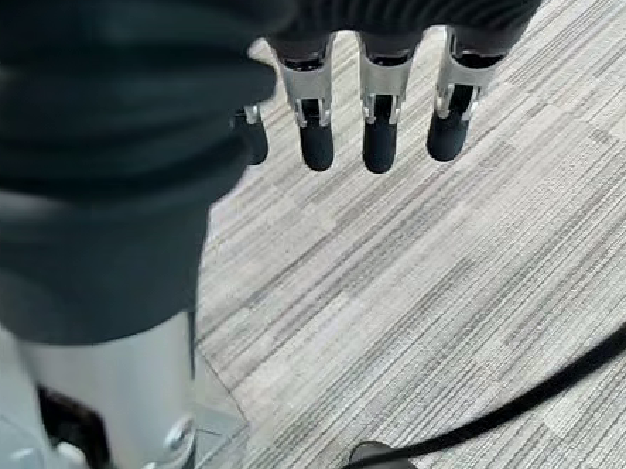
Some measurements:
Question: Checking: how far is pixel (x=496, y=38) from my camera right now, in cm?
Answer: 10.0 centimeters.

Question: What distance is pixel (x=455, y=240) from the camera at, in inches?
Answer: 27.4 inches.

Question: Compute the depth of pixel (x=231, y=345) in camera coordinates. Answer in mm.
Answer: 677 millimeters.

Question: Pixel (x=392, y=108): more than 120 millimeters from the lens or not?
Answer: Yes.

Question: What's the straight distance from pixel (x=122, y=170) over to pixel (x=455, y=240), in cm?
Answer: 68.6 centimeters.

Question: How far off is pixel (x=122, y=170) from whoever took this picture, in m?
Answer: 0.059 meters.

